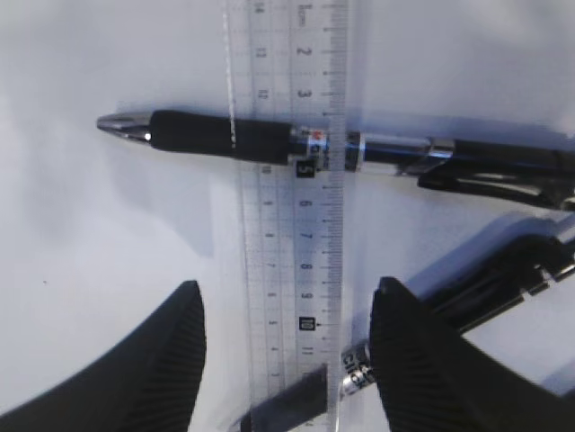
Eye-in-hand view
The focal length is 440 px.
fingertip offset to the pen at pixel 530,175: right 65 mm, up 30 mm, forward 7 mm
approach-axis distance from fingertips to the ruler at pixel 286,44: 25 mm
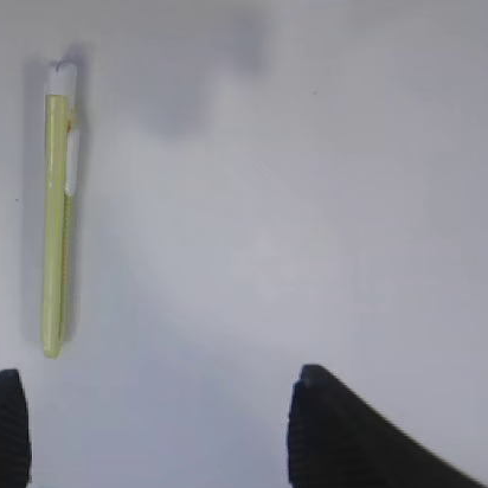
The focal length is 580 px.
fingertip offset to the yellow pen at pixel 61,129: left 34 mm, up 25 mm, forward 134 mm
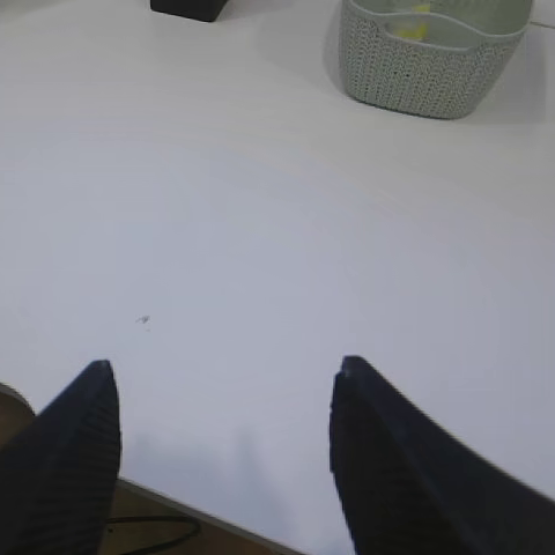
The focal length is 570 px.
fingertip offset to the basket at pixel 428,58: right 174 mm, up 27 mm, forward 384 mm
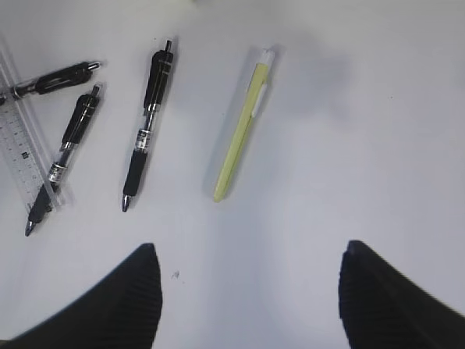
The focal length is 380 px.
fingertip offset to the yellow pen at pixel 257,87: right 12 mm, up 10 mm, forward 199 mm
